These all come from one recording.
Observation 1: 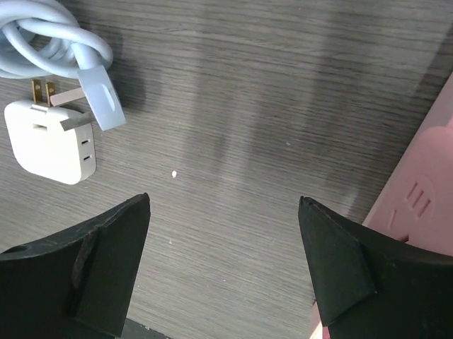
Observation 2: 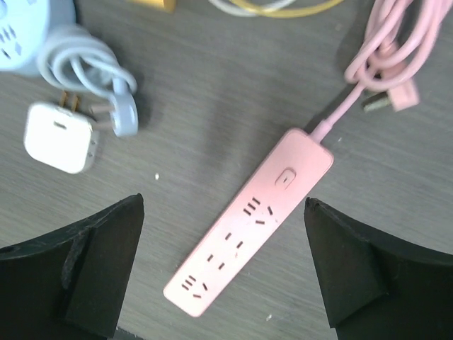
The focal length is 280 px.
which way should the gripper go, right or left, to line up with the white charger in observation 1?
left
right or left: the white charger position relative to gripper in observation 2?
left
